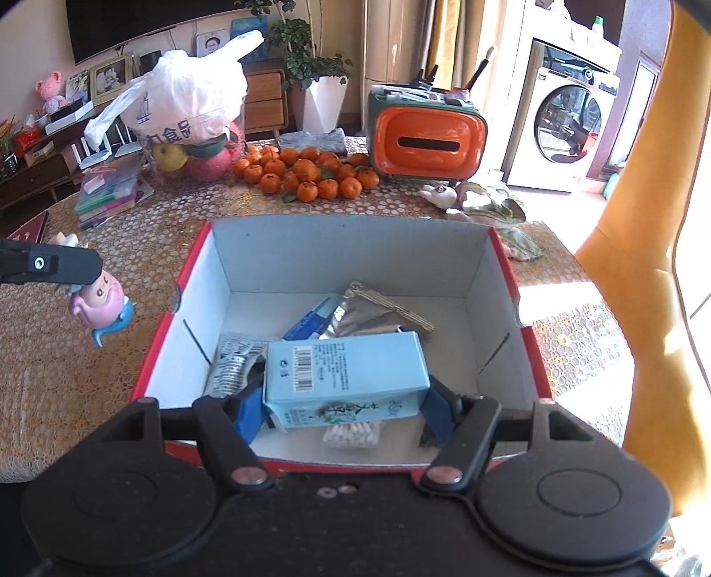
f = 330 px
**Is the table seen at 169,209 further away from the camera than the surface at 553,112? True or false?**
False.

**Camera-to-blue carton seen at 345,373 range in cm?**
About 12.6 centimetres.

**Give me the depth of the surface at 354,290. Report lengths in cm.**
About 35.2 centimetres.

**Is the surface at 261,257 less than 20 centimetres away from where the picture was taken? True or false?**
False.

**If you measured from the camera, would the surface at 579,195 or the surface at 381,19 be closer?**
The surface at 381,19.

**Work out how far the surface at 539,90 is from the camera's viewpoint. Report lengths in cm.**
About 111.0 centimetres.

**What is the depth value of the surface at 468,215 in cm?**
About 42.8 centimetres.

